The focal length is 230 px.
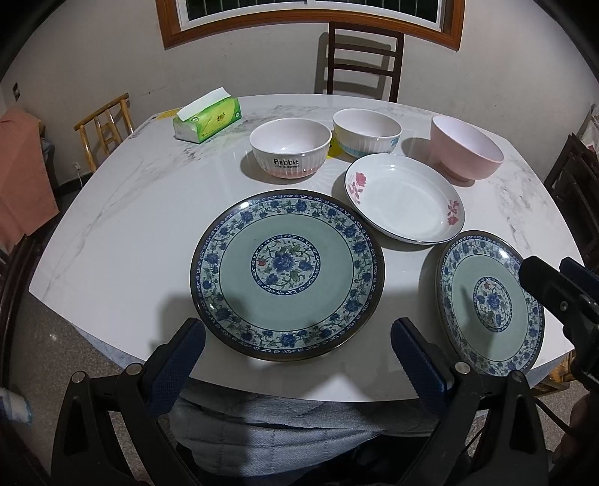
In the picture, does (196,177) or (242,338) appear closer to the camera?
(242,338)

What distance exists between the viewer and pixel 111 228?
29.9 centimetres

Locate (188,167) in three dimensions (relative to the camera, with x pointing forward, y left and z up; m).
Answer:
(0.368, 0.202, 0.160)

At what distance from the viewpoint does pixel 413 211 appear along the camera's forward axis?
0.28 m

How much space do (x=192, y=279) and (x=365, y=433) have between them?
245 millimetres

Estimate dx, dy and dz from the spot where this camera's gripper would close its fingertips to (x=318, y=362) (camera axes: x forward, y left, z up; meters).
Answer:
(0.062, -0.018, -0.064)

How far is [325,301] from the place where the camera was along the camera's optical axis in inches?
8.59

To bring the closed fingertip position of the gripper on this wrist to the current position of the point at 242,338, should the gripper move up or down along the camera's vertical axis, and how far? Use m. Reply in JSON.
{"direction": "down", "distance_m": 0.040}

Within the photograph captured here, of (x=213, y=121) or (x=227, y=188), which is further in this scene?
(x=213, y=121)

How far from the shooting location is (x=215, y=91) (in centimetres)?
40.0

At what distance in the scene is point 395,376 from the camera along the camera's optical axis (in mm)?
180

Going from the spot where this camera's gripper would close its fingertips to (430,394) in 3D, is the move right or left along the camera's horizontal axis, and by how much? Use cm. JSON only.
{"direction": "right", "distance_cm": 4.8}

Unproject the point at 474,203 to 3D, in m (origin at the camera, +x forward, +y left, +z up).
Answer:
(0.300, -0.298, 0.086)

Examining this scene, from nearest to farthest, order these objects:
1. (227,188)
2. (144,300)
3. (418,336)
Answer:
(418,336)
(144,300)
(227,188)

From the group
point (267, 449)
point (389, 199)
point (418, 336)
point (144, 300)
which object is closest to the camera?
point (418, 336)

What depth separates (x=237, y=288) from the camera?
0.23 m

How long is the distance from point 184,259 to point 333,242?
0.18 meters

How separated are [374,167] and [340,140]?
0.07 m

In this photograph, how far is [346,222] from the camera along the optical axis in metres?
0.26

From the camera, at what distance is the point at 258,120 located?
456mm

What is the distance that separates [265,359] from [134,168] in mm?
493

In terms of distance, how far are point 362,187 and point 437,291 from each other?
0.17 metres

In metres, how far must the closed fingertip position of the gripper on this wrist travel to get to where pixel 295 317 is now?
0.08

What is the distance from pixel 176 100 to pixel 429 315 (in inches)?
58.21

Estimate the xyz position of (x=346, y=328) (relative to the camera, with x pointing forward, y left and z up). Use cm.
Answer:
(19.0, -4.2, -6.5)

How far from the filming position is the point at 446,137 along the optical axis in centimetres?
27.0
